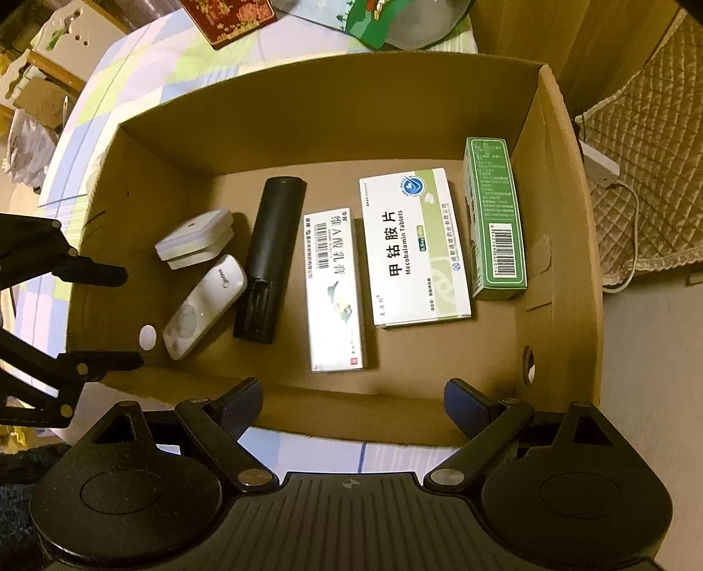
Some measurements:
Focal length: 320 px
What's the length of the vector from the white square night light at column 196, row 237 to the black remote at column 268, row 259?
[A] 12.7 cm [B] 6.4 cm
[B] 6.4 cm
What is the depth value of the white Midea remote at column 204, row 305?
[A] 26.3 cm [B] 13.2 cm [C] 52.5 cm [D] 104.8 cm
[A] 26.3 cm
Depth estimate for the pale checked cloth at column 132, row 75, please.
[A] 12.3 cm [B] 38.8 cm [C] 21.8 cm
[B] 38.8 cm
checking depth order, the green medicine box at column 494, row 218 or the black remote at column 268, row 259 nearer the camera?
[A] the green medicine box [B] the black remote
[A] the green medicine box
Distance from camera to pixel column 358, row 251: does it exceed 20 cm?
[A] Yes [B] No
[A] Yes
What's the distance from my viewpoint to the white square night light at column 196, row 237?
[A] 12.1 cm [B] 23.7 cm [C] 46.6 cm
[B] 23.7 cm
